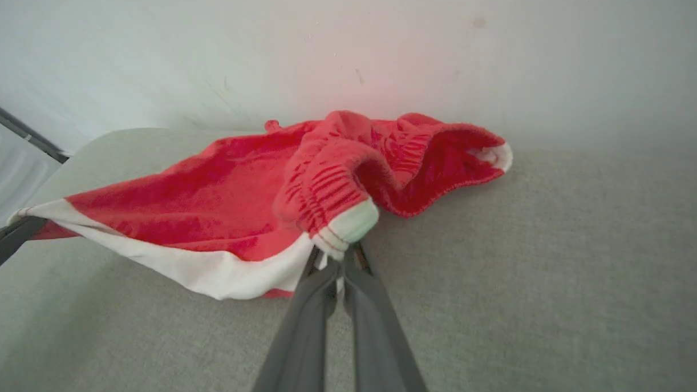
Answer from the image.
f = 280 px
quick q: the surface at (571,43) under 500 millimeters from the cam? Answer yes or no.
yes
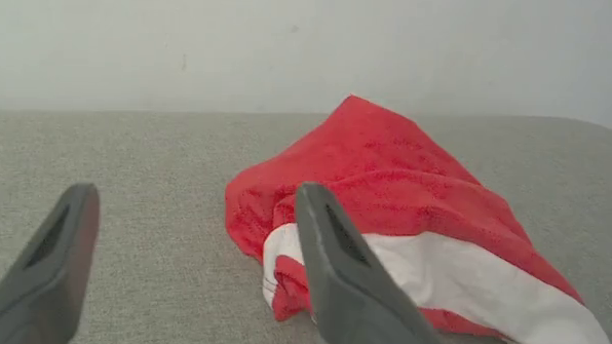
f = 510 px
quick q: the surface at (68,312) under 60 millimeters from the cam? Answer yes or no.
no
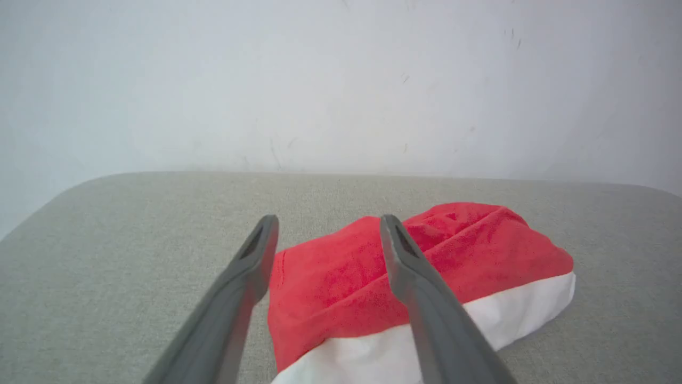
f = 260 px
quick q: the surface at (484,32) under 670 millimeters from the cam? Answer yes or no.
yes
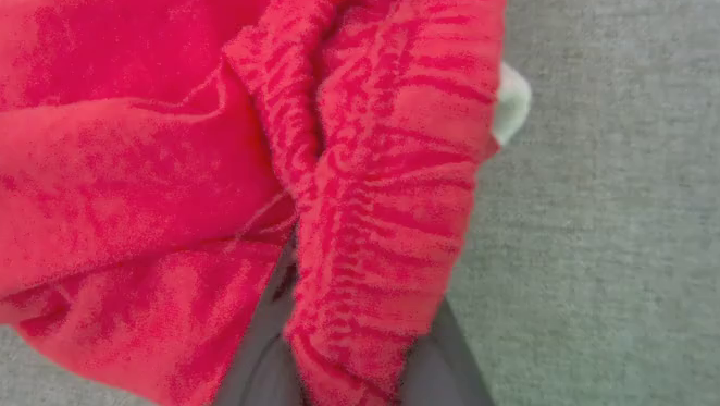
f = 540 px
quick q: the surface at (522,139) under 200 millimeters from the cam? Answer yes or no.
yes
